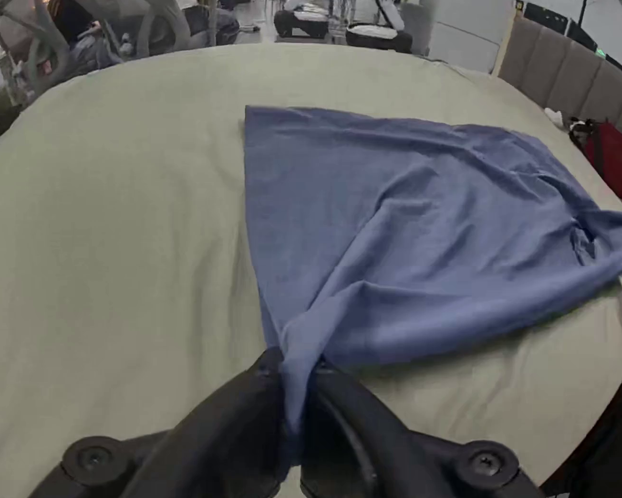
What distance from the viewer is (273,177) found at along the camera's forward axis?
299 millimetres

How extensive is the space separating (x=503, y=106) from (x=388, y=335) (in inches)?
34.16

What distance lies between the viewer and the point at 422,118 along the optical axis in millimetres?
455

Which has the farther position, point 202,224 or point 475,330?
point 202,224

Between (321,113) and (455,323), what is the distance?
33.8 cm

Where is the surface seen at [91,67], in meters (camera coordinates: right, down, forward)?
(-1.121, -0.938, 0.874)

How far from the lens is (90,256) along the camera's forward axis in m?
0.218

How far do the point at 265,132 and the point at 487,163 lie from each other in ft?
1.118

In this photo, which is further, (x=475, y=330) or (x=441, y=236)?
(x=441, y=236)

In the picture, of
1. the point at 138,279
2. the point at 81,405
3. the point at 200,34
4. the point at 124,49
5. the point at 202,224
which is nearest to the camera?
the point at 81,405

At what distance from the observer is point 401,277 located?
0.233m

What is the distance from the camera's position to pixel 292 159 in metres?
0.319

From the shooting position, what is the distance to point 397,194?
0.297 metres

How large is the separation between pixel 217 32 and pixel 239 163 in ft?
4.704

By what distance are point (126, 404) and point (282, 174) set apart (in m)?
0.273

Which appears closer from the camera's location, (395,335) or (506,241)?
(395,335)

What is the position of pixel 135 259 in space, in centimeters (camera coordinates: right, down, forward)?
(-16.7, 1.1, 22.4)

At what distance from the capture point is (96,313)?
186 millimetres

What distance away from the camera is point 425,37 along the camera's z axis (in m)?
2.334

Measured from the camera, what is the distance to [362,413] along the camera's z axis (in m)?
0.070

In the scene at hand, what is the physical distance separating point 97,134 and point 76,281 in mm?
326

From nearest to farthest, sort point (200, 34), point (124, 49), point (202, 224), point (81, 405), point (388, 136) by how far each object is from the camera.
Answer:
point (81, 405), point (202, 224), point (388, 136), point (124, 49), point (200, 34)

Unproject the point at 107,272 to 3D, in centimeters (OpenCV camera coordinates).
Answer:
(-19.4, 2.5, 21.1)
